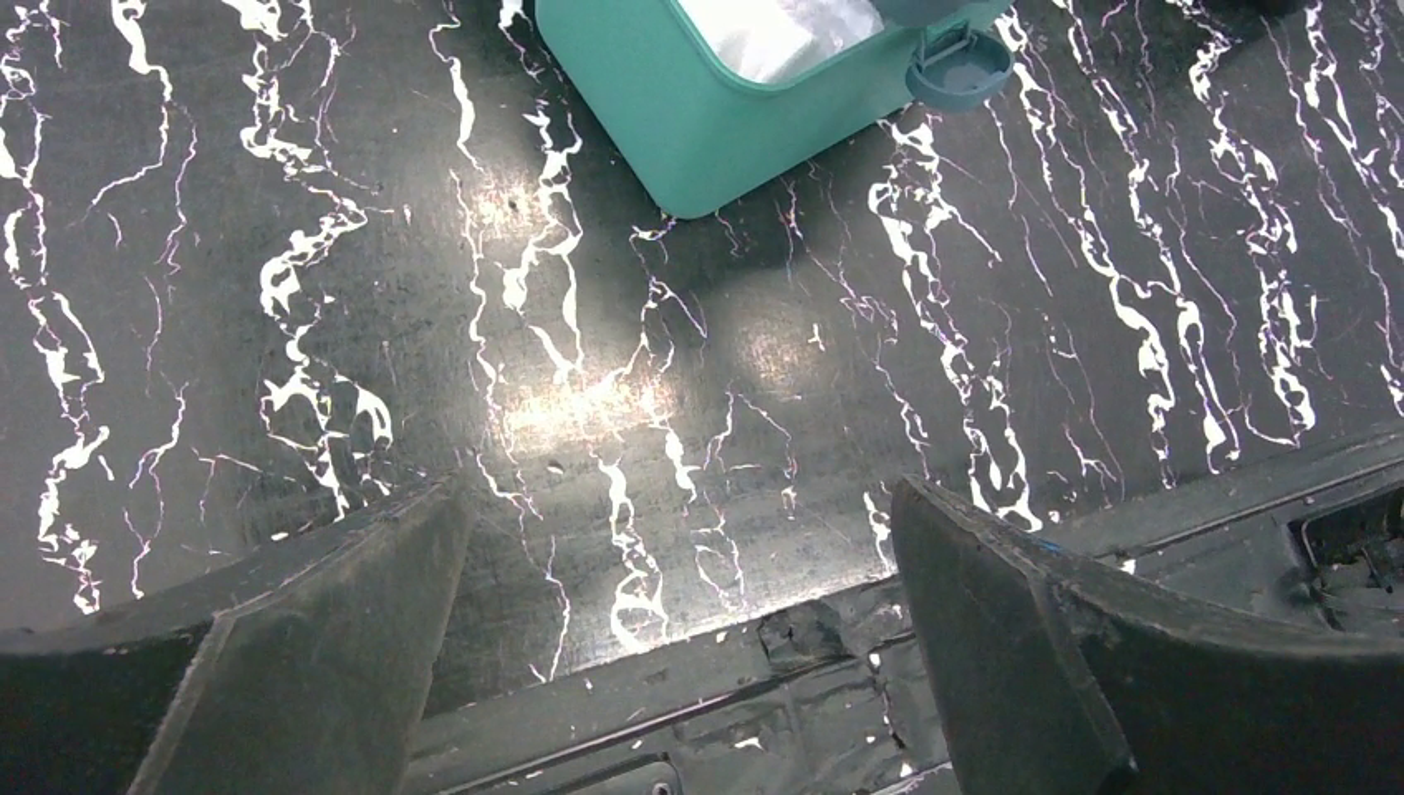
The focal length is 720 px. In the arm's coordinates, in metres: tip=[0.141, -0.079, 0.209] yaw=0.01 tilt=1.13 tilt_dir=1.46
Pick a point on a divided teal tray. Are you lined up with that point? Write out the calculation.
Divided teal tray: pixel (714, 131)
Where the gripper would land if lowered straight down: (577, 536)
Gap right in the image ≈ 0.040 m
Gap up in the image ≈ 0.163 m
Image right, in the arm's axes = (cos(yaw), sin(yaw)) = (cos(0.01), sin(0.01)) = (1.000, 0.010)
Image up, in the arm's axes = (-sin(yaw), cos(yaw)) = (-0.010, 1.000)
Move = gap right · image right + gap up · image up = 0.040 · (1.000, 0.010) + 0.163 · (-0.010, 1.000) = (0.038, 0.163) m
New position = tip + move = (0.141, -0.079) + (0.038, 0.163) = (0.179, 0.084) m
Length of the move = √(0.038² + 0.163²) = 0.167 m
Lined up (within 0.02 m)? 0.167 ≥ 0.02, so no
